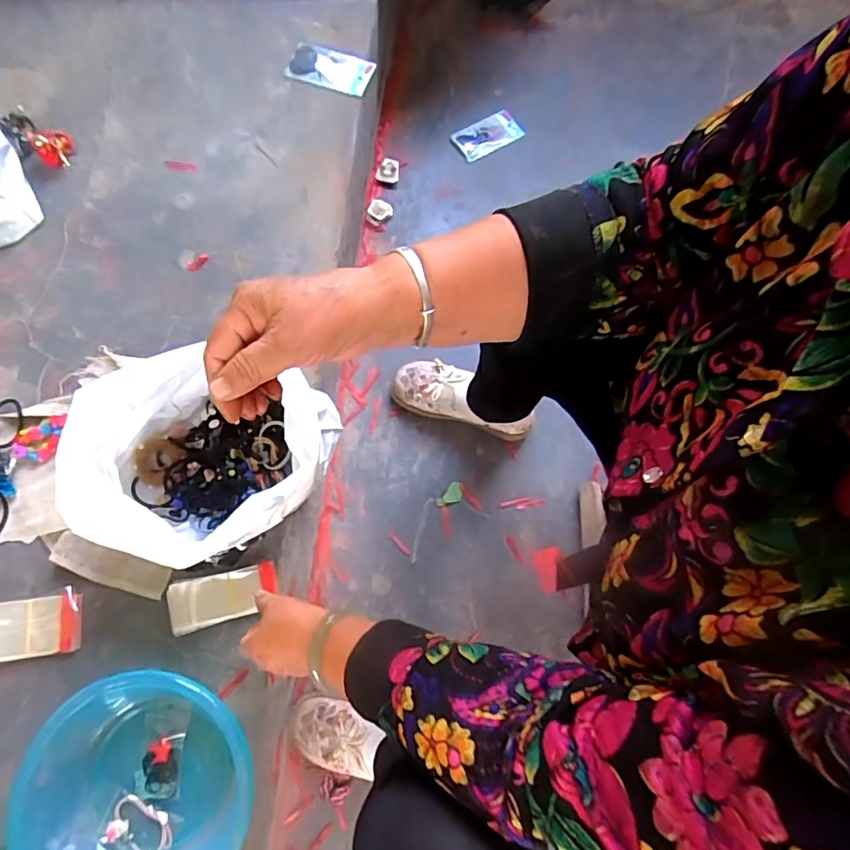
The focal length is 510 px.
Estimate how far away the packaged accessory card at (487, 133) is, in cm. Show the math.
Endpoints: (457, 151), (516, 121)
Actual size ≈ 13.2 cm
Apparent size = sqrt((516 - 457)^2 + (151 - 121)^2) = 66 px
Distance from the camera = focal length * actual size / apparent size = 510 * 13.2 / 66 = 102.0 cm
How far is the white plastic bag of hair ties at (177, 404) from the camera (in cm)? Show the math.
Endpoints: (54, 454), (332, 454)
Actual size ≈ 31.3 cm
Apparent size = 332 - 54 = 278 px
Distance from the camera = focal length * actual size / apparent size = 510 * 31.3 / 278 = 57.4 cm
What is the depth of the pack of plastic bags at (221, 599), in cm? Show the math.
Endpoints: (168, 611), (277, 587)
Actual size ≈ 13.5 cm
Apparent size = sqrt((277 - 168)^2 + (611 - 587)^2) = 112 px
Distance from the camera = focal length * actual size / apparent size = 510 * 13.5 / 112 = 61.5 cm
